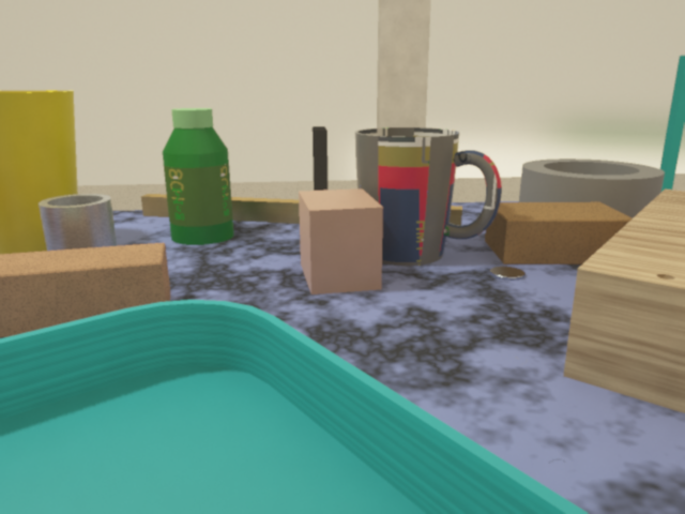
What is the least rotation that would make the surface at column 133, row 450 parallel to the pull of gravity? 90°
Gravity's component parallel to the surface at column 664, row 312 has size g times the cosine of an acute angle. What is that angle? 0°
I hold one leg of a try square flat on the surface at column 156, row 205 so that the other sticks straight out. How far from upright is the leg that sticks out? 90°
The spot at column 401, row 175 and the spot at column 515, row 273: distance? 0.097 metres
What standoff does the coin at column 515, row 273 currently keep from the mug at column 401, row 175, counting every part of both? 0.024 metres
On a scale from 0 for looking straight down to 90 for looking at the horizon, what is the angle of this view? 72°
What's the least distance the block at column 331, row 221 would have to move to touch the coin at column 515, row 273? 0.076 metres
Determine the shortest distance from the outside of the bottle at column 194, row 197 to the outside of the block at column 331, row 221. 0.087 metres
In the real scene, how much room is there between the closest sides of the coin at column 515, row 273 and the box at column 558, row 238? 0.008 metres
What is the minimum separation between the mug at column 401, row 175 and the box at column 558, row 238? 0.009 metres
